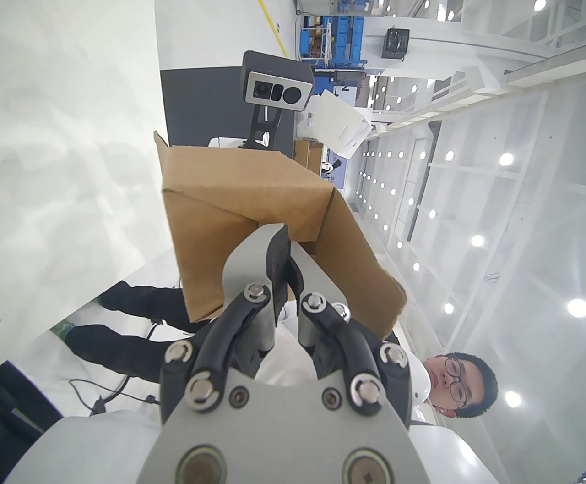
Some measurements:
Query: I'd like the distance from the camera to the spot at <162, 22>. Give it in meters.
Result: 1.21
Query: Range to the spot at <431, 189>? Give it in meters.
Result: 5.17
Query: In the actual world, the spot at <431, 189> is how far from the spot at <92, 37>? Give it in meters.
Result: 6.27
Query: Let me know the depth of the spot at <147, 241>. Give it in meters.
Result: 0.49
Query: What is the depth value of the spot at <333, 41>? Give it in meters.
Result: 4.82
Query: What's the depth of the spot at <92, 37> in this frame? Give it in meters.
Result: 0.31
Query: Is the spot at <484, 350> farther from the camera than the spot at <424, 129>? Reply YES or NO.
Result: NO
